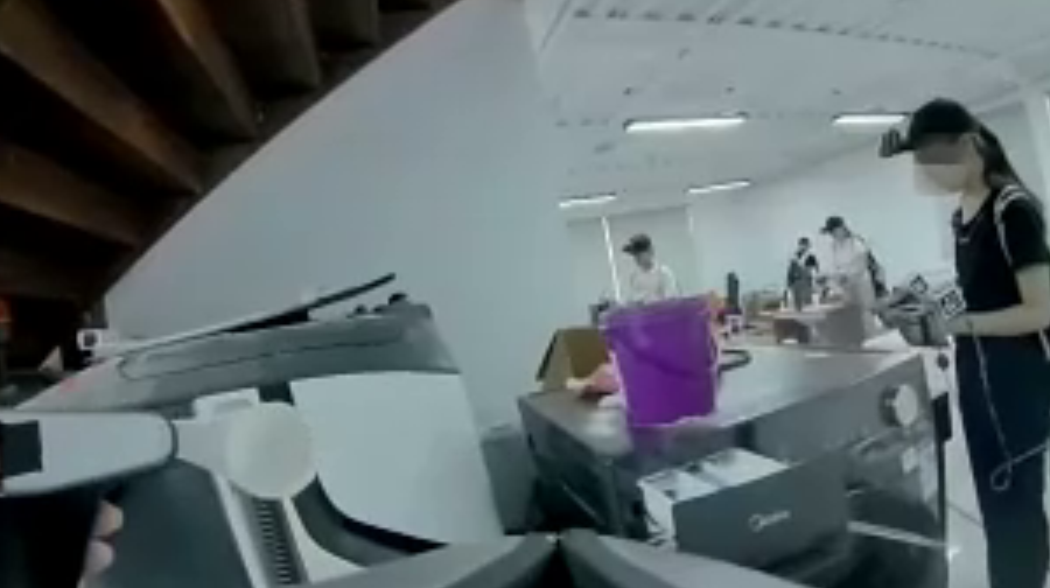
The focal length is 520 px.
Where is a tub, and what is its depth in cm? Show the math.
Pixel: (670, 355)
Edges: (616, 370), (719, 353)
Apparent size = sqrt((719 - 616)^2 + (370 - 353)^2) = 104 px
True size: about 15.0 cm
Depth = focal length * true size / apparent size = 520 * 15.0 / 104 = 75.0 cm
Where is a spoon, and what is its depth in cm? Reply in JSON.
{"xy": [264, 442], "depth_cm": 23.0}
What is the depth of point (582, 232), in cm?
513.4
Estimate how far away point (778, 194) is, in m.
5.433
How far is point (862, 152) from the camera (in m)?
5.297
